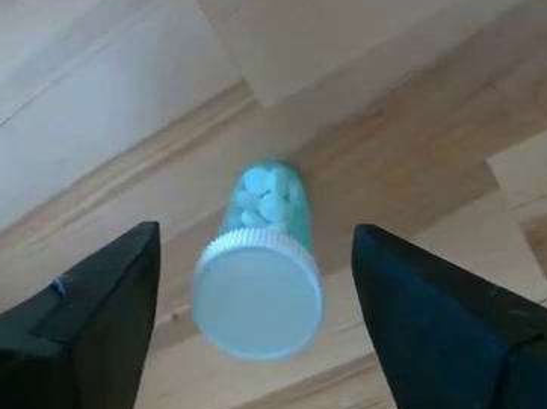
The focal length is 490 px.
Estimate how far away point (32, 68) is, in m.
0.15
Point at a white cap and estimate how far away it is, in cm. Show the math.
Position in the image: (256, 299)
Opposite edges: (192, 294), (321, 294)
Size in pixels = 321 - 192 = 129 px
Physical size ≈ 2.4 cm
Distance = focal length * physical size / size in pixels = 490 * 2.4 / 129 = 9.1 cm
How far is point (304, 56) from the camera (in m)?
0.14
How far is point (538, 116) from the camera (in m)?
0.13
